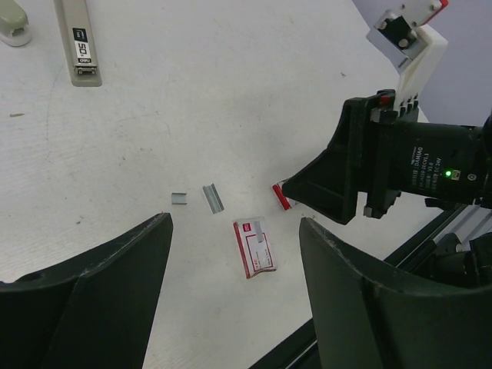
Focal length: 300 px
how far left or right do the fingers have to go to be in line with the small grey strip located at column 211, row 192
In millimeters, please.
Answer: 38 mm to the left
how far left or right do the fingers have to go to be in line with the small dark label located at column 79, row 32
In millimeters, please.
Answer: 181 mm to the left
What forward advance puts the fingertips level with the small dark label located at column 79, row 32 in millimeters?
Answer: roughly 257 mm
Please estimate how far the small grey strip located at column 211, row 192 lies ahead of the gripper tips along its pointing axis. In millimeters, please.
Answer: roughly 149 mm
